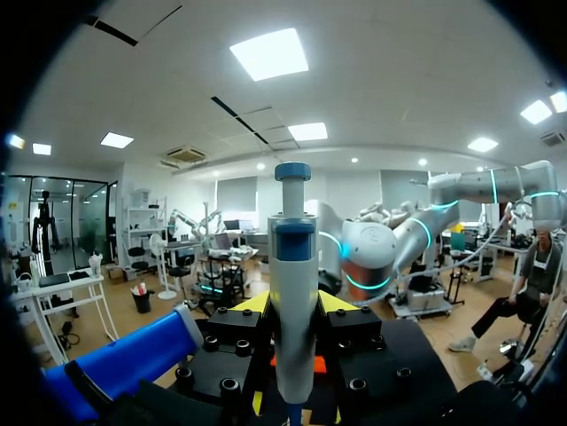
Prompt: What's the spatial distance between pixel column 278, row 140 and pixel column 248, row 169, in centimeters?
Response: About 183.1 centimeters.

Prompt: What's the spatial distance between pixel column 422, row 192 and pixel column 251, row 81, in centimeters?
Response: About 521.1 centimeters.

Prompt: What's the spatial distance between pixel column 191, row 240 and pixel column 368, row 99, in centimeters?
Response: About 366.8 centimeters.

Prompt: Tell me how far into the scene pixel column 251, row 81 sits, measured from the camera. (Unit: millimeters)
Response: About 1581 millimeters.

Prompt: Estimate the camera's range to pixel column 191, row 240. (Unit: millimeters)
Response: About 3155 millimeters.

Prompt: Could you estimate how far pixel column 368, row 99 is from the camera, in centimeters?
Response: About 189.3 centimeters.

